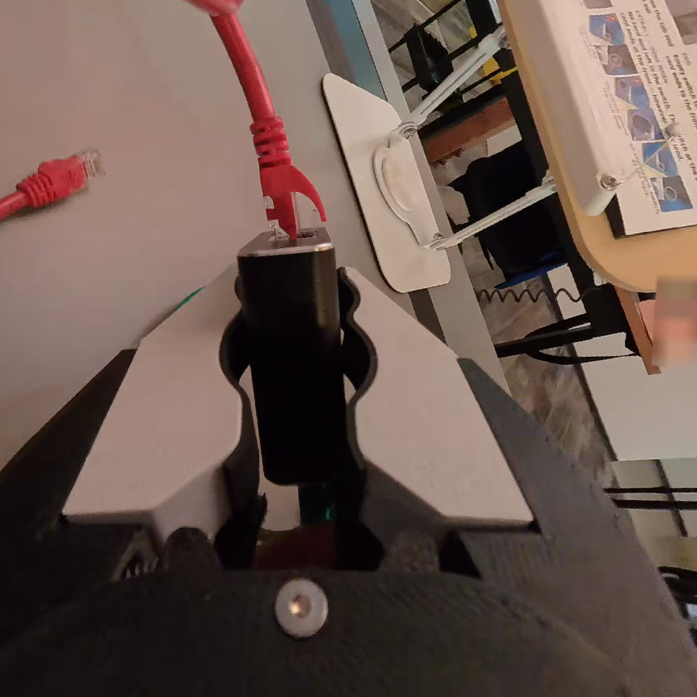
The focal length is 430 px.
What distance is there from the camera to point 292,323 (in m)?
0.098

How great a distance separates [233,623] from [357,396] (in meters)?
0.044

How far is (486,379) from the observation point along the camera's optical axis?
93 millimetres

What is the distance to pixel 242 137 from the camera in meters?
0.286

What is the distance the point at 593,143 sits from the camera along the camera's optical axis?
310mm

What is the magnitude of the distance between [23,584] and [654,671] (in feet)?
0.245

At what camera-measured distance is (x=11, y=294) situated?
0.156 metres

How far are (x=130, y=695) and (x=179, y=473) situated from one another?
28mm

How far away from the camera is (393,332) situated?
0.336 ft

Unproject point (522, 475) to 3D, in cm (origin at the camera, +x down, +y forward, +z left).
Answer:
(2.0, 7.5, -2.7)

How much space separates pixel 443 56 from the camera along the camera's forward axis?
6.505 ft

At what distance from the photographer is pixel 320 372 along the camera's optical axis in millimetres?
103

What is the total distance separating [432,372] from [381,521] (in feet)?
0.103

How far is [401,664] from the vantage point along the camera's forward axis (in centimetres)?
5.0

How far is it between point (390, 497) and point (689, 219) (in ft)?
1.228

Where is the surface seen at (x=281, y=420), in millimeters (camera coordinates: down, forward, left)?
(17, 106, 17)

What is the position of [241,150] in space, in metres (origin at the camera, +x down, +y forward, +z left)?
(-0.138, 0.282, 0.076)

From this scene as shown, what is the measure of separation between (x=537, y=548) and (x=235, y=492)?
4.5 centimetres
